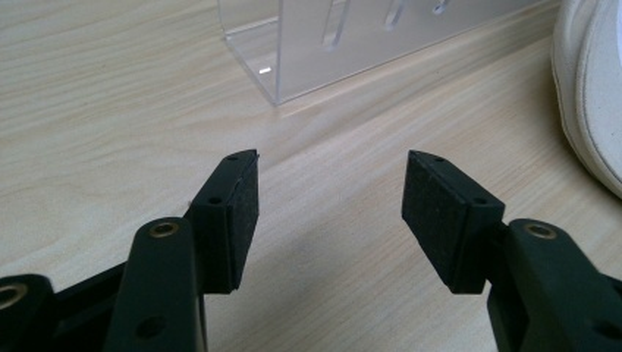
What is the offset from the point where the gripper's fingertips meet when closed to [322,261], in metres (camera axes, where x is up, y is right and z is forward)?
(-0.033, -0.005, 0.020)

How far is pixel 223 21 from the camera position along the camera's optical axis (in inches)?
7.45

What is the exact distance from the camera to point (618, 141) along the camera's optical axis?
163 millimetres

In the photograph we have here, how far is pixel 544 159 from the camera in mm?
177

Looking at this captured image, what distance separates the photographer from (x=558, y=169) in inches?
6.86

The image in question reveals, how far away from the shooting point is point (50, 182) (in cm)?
13.4

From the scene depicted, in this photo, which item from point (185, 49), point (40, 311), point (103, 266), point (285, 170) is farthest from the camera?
point (185, 49)

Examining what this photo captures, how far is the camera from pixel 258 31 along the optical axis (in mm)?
200

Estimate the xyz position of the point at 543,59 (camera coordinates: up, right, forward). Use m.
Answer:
(0.083, 0.166, 0.225)

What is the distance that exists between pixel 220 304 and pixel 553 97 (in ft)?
0.764

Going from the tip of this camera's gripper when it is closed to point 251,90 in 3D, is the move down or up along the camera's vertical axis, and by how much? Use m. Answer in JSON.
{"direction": "up", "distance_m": 0.050}

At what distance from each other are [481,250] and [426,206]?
0.019 metres

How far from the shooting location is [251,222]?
0.315 feet

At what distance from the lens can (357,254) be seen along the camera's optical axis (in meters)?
0.135

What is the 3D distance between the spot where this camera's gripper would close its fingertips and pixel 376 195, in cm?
4.5

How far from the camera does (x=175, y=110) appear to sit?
0.533 ft

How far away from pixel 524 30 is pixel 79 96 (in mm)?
300

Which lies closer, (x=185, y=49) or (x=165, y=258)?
(x=165, y=258)

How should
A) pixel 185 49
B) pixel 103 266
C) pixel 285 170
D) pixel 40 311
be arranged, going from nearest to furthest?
pixel 40 311, pixel 103 266, pixel 285 170, pixel 185 49

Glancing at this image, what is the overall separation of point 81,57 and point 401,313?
0.676 ft

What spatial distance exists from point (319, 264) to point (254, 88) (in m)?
0.103

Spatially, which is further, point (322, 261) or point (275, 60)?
point (275, 60)

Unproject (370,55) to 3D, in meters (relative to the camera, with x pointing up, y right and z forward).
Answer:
(0.070, 0.034, 0.182)

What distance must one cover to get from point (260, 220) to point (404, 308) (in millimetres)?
68

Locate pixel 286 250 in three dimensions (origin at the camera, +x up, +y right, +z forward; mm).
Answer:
(-31, -10, 132)

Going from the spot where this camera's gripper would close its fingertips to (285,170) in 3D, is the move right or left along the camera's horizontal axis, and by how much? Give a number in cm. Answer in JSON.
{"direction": "left", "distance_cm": 2.2}

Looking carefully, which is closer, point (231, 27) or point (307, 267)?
point (307, 267)
